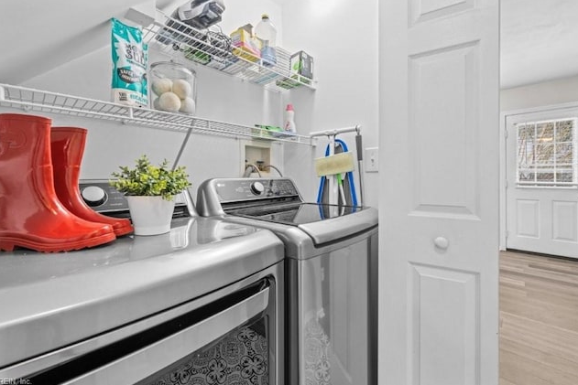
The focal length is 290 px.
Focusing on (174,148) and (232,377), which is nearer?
(232,377)

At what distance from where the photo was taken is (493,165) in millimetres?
890

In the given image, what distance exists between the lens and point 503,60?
139 inches

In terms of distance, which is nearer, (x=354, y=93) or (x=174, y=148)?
(x=174, y=148)

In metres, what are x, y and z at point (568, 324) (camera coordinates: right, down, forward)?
(2.18, 1.03, 2.22)

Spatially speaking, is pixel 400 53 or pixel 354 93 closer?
pixel 400 53

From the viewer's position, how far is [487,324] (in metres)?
0.91

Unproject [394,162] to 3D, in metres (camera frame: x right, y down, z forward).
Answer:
(0.39, -0.11, 1.05)

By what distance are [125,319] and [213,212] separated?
0.72 meters

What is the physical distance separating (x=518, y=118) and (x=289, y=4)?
165 inches

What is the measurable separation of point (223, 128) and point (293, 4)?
1.13m

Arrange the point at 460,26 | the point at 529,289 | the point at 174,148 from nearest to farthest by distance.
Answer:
the point at 460,26 < the point at 174,148 < the point at 529,289

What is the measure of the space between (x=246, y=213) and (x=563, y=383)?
2.00m

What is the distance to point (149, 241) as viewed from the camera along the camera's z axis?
2.26ft

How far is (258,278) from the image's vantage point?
0.70m

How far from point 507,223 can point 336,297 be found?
15.7 ft

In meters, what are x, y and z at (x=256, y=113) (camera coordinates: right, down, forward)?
(-0.21, -0.50, 1.83)

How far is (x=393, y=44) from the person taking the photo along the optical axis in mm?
1038

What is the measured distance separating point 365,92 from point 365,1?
1.73ft

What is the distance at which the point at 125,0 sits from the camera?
92 centimetres

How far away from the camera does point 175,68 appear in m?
1.18

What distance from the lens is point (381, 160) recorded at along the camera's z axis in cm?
107

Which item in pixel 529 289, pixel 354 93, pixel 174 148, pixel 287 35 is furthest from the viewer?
pixel 529 289
